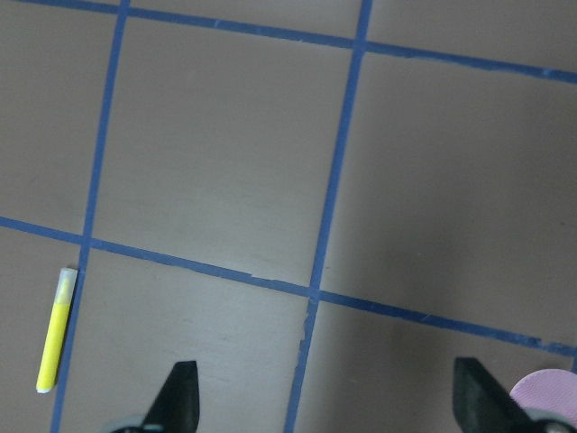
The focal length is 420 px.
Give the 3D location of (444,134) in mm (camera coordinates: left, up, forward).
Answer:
(-140, 76, 383)

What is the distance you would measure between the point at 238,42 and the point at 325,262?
22.9 centimetres

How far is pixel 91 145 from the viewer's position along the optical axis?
1.407ft

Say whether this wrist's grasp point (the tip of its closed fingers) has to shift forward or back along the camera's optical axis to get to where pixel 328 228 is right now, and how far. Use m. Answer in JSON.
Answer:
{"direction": "forward", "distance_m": 0.238}

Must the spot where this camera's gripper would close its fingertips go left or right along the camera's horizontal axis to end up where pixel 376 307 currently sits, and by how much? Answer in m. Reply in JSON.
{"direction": "right", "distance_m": 0.068}

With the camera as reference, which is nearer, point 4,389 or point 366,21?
point 366,21

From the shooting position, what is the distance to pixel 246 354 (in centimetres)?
41.1

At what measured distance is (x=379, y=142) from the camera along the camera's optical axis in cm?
39.0

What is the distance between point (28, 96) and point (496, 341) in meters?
0.524

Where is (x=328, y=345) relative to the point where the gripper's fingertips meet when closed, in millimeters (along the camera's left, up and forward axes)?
(-24, -64, 240)

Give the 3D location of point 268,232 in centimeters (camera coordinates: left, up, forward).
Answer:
(2.2, -1.4, 40.6)

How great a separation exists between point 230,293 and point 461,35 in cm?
32.3

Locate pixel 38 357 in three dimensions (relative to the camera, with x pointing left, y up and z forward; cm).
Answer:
(26.7, -14.8, 44.1)

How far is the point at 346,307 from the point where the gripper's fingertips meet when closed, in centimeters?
24.2

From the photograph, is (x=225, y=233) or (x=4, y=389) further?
(x=4, y=389)

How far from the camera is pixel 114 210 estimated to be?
0.427 meters

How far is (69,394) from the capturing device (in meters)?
0.437

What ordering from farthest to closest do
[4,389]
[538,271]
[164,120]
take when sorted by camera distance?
[4,389], [164,120], [538,271]

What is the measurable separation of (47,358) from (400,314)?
35.7cm

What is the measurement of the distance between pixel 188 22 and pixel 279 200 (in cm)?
19.8

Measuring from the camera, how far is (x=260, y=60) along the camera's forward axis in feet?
1.326

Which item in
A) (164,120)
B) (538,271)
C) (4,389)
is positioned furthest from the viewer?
(4,389)

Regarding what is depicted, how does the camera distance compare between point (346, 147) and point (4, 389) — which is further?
point (4, 389)

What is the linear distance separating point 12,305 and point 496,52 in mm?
543

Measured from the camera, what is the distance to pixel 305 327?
1.321ft

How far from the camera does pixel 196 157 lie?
414 millimetres

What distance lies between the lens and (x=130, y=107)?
42.3 cm
